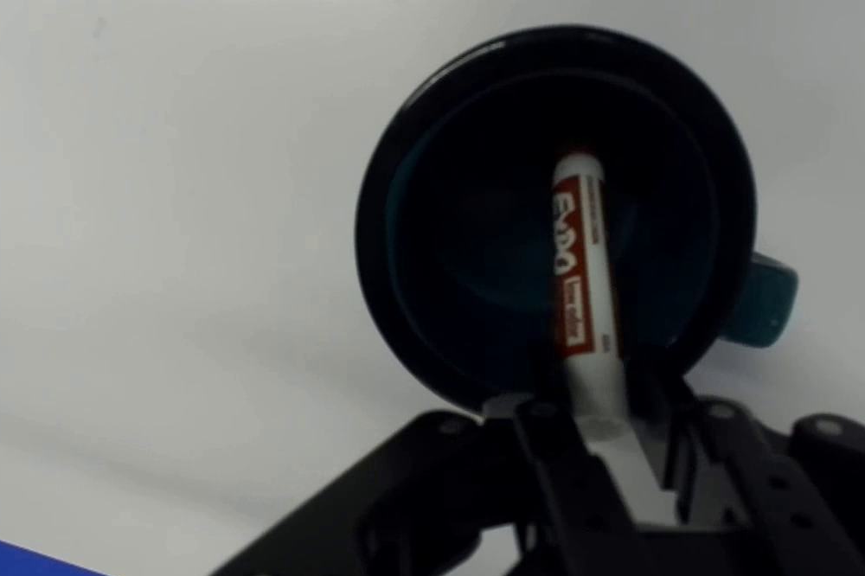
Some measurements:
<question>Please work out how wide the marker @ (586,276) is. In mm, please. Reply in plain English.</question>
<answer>From the image, the width of the marker @ (586,276) is estimated at 15 mm.</answer>
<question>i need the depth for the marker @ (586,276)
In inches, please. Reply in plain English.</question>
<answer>The distance from the camera to the marker @ (586,276) is 6.8 in.</answer>
